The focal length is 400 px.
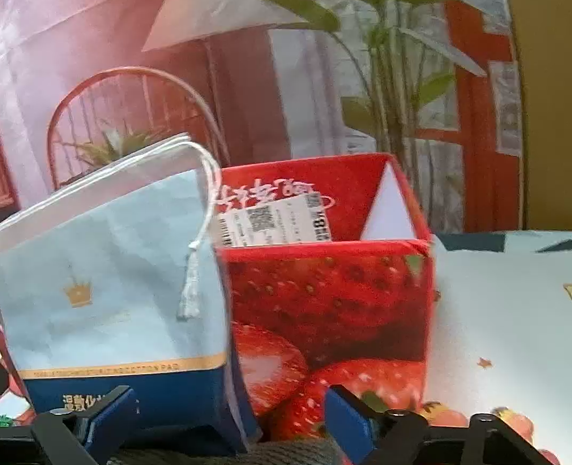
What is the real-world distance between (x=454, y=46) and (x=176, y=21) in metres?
0.463

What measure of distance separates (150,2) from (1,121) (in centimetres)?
47.4

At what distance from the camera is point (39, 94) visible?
71.5 centimetres

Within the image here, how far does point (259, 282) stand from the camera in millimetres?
181

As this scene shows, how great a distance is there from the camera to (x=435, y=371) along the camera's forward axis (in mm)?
271

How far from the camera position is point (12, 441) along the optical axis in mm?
62

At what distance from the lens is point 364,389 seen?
0.629 ft

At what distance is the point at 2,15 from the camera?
0.654 m

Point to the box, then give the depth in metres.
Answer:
(326, 297), 0.177 metres

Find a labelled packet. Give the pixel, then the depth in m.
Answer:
(273, 218), 0.412 m

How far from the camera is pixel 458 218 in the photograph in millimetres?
643

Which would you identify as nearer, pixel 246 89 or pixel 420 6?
pixel 420 6

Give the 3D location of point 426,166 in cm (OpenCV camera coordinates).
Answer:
(23.3, -11.4, 63.1)

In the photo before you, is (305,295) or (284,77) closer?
(305,295)

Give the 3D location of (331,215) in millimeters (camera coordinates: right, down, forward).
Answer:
(46, -17, 400)

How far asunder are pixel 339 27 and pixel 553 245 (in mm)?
447

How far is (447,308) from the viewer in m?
0.349

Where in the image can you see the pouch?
[108,297]

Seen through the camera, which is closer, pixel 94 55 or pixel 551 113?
pixel 551 113

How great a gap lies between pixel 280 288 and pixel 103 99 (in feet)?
2.260
